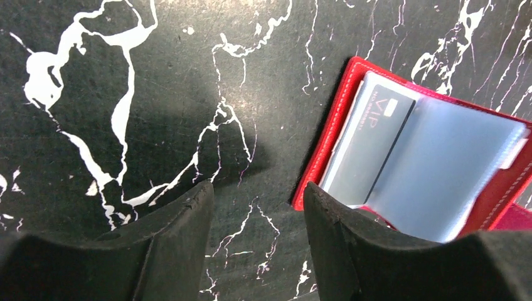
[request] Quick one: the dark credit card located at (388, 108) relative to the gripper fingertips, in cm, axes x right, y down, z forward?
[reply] [8.5, -4.7, 2.5]
